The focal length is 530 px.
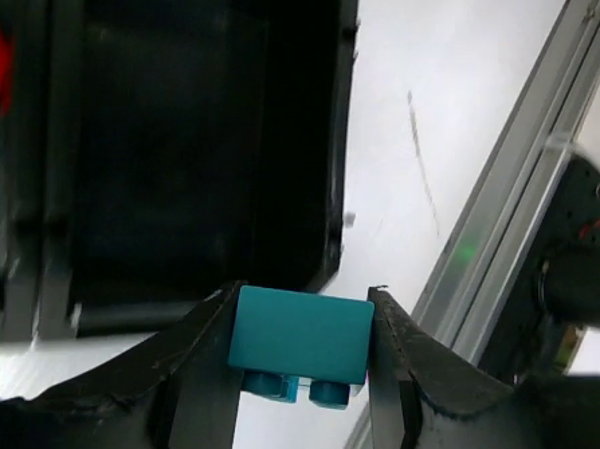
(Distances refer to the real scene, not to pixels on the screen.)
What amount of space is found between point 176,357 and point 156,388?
0.015 m

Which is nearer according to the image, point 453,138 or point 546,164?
point 453,138

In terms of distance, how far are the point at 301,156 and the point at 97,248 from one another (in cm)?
10.9

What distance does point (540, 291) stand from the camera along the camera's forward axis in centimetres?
39.8

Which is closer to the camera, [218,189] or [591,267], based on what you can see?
[218,189]

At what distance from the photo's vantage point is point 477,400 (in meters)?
0.068

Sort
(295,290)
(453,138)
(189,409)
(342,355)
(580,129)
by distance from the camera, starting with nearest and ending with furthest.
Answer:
(189,409)
(342,355)
(295,290)
(453,138)
(580,129)

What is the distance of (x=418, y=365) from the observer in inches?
3.41

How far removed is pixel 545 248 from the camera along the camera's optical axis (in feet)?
1.327

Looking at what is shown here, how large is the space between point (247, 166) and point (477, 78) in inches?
7.43

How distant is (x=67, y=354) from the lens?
261 millimetres

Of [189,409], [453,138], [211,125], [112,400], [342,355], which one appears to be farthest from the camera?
[453,138]

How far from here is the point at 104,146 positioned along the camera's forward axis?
26.1 centimetres

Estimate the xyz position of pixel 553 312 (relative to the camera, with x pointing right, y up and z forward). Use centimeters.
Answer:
(19.8, -6.9, 39.9)

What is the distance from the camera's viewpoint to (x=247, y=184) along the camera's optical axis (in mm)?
296

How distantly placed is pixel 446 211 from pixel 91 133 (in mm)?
234

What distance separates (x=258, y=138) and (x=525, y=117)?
230mm

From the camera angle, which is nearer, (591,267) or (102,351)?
(102,351)

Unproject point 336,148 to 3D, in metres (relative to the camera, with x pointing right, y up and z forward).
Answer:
(0.016, 0.034, 0.235)

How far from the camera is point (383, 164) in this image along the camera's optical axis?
1.117 feet

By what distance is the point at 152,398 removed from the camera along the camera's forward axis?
71mm

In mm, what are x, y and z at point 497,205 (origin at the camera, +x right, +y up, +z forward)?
(151, 14, 397)

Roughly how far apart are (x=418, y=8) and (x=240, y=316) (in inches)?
11.45
